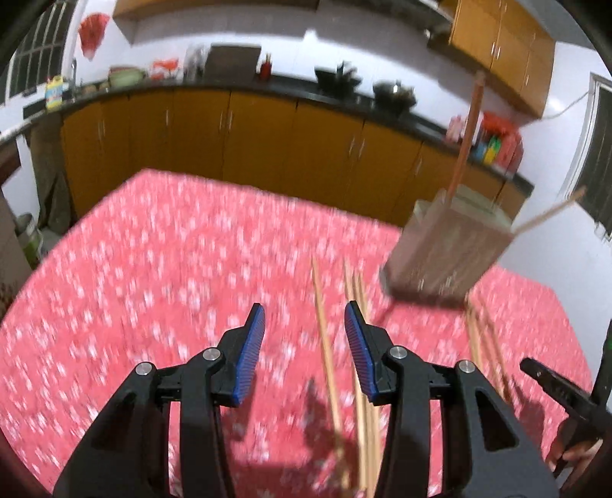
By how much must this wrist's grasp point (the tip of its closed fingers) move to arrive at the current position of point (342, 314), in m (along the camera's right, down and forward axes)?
(0.040, 0.035, 0.114)

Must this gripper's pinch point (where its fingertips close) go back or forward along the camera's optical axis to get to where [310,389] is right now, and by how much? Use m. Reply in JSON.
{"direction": "forward", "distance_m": 0.043}

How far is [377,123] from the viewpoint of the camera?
1.139 m

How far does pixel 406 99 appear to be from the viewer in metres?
1.192

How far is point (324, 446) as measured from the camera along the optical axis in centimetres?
13.6

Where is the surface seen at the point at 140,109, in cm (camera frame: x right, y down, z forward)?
(-106.4, -89.6, 104.4)

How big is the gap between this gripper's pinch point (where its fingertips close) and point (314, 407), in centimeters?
10.0

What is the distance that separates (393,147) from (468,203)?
1151 millimetres

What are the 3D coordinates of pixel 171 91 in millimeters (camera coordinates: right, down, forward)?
(-798, -932, 1002)

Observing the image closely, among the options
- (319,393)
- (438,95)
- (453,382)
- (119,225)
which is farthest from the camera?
(438,95)

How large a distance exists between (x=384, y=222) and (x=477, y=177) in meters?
0.783

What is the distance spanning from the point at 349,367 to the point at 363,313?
69 millimetres

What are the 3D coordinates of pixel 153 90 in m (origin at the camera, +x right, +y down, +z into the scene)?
(-0.934, -0.971, 0.978)

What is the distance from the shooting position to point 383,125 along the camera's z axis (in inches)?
44.89

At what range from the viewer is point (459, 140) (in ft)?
5.196

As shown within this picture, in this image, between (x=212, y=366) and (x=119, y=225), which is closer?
(x=212, y=366)

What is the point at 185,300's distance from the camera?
0.207 m

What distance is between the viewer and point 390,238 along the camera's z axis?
1.258 feet

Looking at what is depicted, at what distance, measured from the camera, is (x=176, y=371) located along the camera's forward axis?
0.068 meters

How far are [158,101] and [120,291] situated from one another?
1.454 meters

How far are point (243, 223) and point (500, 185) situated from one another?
186.3 centimetres

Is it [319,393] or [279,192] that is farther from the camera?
[279,192]

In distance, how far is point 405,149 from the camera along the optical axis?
1219mm

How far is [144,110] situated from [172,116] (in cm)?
23.9

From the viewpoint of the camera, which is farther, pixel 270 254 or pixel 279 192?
pixel 279 192

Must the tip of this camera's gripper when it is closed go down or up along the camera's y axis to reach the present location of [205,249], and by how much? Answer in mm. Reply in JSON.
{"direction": "up", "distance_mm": 34}

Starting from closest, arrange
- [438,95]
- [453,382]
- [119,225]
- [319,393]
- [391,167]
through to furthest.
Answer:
[453,382] < [319,393] < [119,225] < [391,167] < [438,95]
